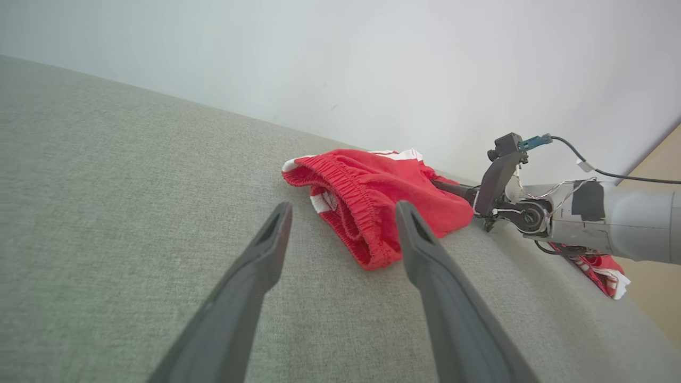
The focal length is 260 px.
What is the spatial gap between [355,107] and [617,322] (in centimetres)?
58.3

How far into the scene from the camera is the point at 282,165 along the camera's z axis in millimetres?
267

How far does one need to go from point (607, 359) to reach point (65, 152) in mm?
533

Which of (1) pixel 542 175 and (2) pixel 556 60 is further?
(1) pixel 542 175

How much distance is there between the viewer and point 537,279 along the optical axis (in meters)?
0.303

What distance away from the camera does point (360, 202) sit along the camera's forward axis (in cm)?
18.9

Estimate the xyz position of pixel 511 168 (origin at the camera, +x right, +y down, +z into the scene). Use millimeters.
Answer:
(211, -42, 307)

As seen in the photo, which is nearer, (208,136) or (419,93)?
(208,136)

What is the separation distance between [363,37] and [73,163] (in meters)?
0.516

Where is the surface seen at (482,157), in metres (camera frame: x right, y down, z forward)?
(0.433, -0.137, 0.766)

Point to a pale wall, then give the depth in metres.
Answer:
[373,64], 0.547 metres

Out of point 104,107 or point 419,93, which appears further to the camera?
point 419,93

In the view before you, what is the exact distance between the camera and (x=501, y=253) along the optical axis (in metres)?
0.311

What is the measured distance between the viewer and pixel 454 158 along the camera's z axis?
747mm

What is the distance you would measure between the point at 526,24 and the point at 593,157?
0.607 metres

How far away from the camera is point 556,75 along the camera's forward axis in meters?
0.651

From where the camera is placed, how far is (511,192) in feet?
1.049

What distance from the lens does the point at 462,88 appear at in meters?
0.623

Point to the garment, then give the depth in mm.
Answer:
(373, 197), 197 mm
